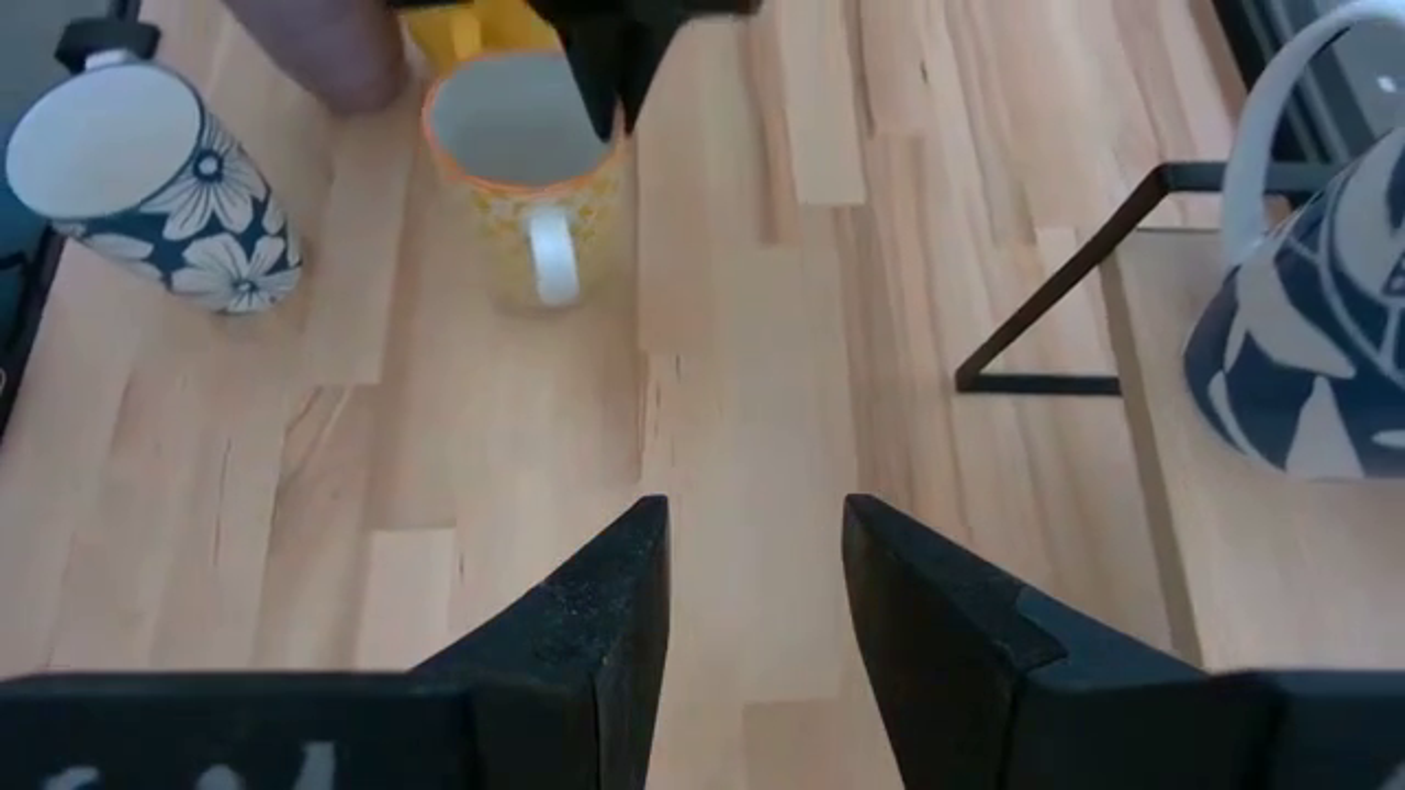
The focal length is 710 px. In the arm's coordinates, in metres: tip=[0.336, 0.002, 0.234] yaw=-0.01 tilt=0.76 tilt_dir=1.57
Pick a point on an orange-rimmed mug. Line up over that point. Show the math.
Orange-rimmed mug: at (519, 150)
Going straight down, the gripper lands at: (720, 642)
Error right in the picture: about -0.095 m
Error up in the picture: about 0.217 m
Picture right, in the arm's axes = (cos(yaw), sin(yaw)) = (cos(-0.01), sin(-0.01)) = (1.000, -0.010)
Picture up, in the arm's axes = (-sin(yaw), cos(yaw)) = (0.010, 1.000)
Move = error right * picture right + error up * picture up = -0.095 * (1.000, -0.010) + 0.217 * (0.010, 1.000) = (-0.093, 0.218) m
New position = tip + move = (0.336, 0.002) + (-0.093, 0.218) = (0.243, 0.220) m
Distance to move = sqrt((-0.093)^2 + 0.218^2) = 0.237 m
Lined up already (within 0.02 m)? 0.237 >= 0.02, so no
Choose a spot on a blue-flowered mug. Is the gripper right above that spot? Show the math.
Blue-flowered mug: at (128, 165)
Going straight down, the gripper lands at: (720, 642)
Error right in the picture: about -0.255 m
Error up in the picture: about 0.186 m
Picture right, in the arm's axes = (cos(yaw), sin(yaw)) = (cos(-0.01), sin(-0.01)) = (1.000, -0.010)
Picture up, in the arm's axes = (-sin(yaw), cos(yaw)) = (0.010, 1.000)
Move = error right * picture right + error up * picture up = -0.255 * (1.000, -0.010) + 0.186 * (0.010, 1.000) = (-0.253, 0.189) m
New position = tip + move = (0.336, 0.002) + (-0.253, 0.189) = (0.083, 0.191) m
Distance to move = sqrt((-0.253)^2 + 0.189^2) = 0.316 m
Lined up (within 0.02 m)? 0.316 >= 0.02, so no
